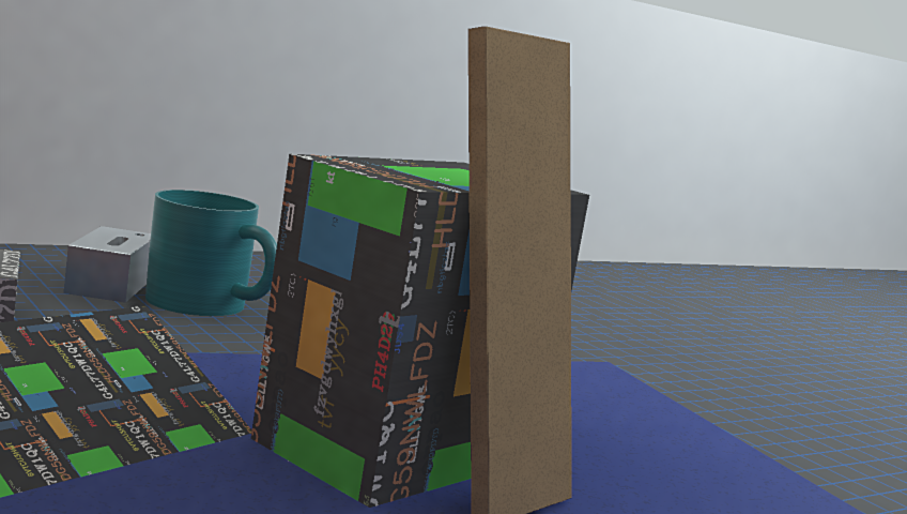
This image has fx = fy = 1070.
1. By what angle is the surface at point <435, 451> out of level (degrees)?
90°
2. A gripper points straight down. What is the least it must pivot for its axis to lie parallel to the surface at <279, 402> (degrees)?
0°
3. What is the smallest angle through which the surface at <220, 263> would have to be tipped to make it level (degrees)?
89°
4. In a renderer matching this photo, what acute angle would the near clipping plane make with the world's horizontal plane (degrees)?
79°
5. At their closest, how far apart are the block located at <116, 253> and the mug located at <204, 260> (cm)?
0.7 centimetres
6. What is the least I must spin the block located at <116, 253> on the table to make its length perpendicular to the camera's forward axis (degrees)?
88°
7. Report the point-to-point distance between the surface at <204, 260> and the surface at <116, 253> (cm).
6.1 centimetres
